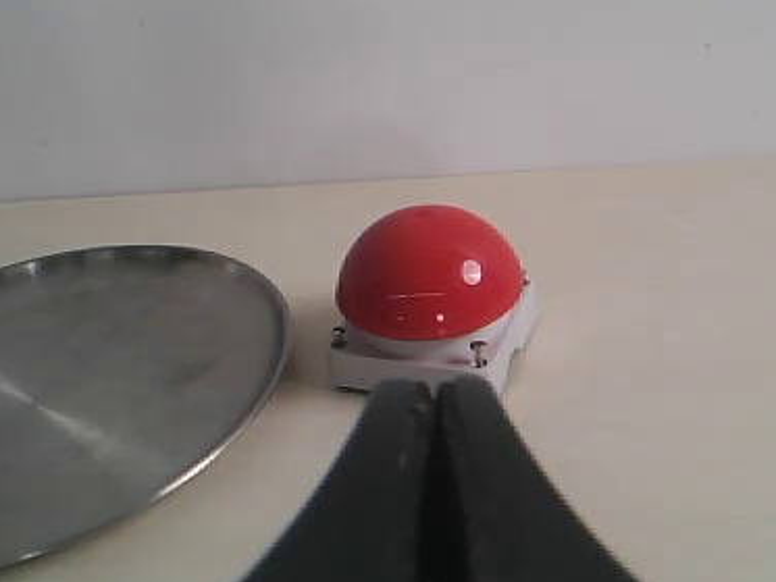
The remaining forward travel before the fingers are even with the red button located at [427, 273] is 31.8 cm.
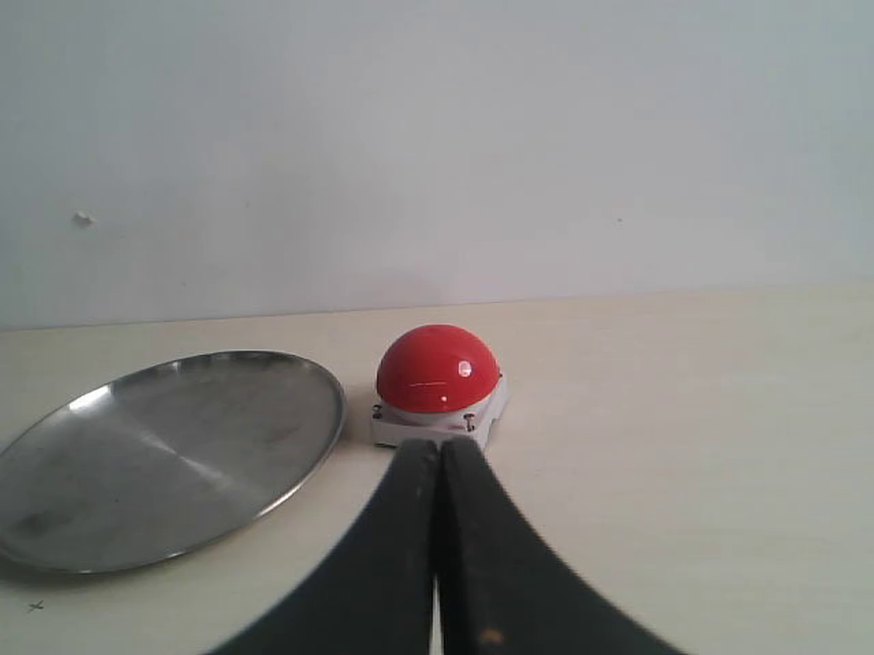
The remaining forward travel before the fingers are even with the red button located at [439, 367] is 31.8 cm.
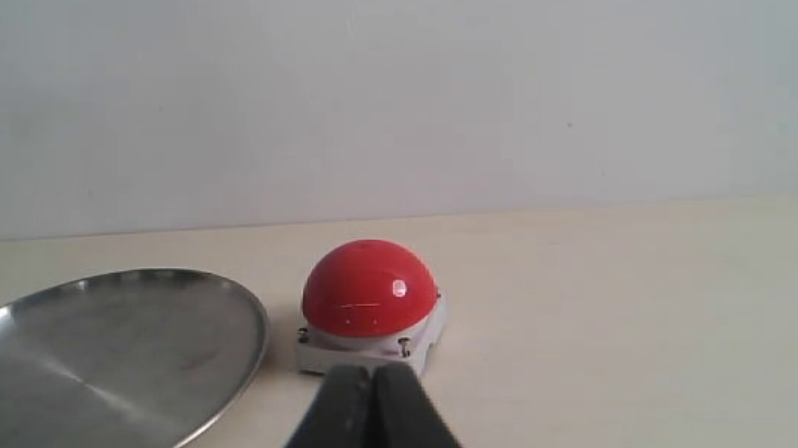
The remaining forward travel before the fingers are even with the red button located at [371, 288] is 31.8 cm.
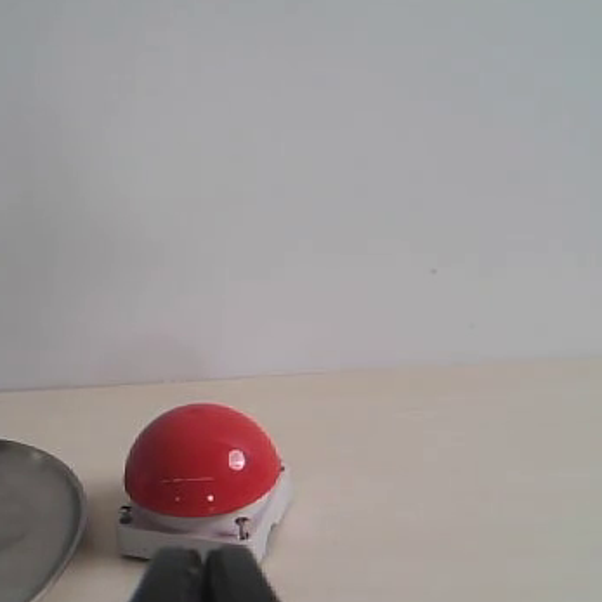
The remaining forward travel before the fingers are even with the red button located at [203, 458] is 31.8 cm.
